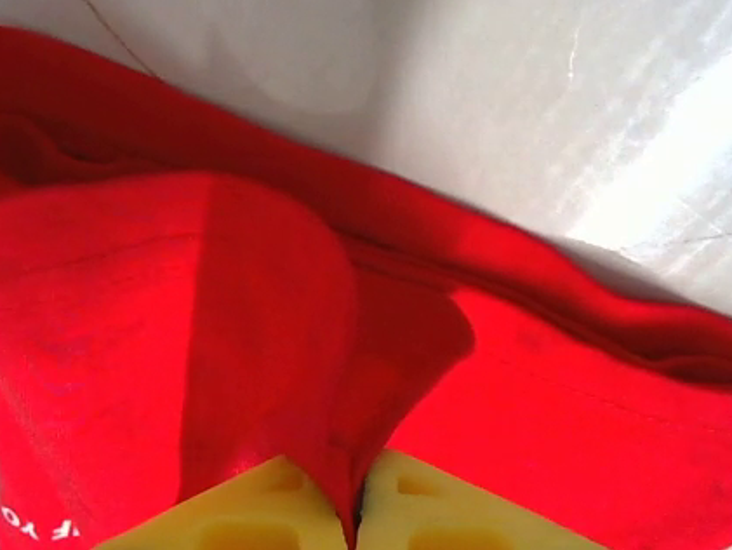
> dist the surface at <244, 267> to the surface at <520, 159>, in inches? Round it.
The distance is about 2 inches.
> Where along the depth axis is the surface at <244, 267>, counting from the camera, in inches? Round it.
Around 5 inches.
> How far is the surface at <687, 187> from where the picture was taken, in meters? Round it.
The camera is 0.11 meters from the surface at <687, 187>.
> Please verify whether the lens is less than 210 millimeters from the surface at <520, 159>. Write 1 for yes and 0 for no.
1
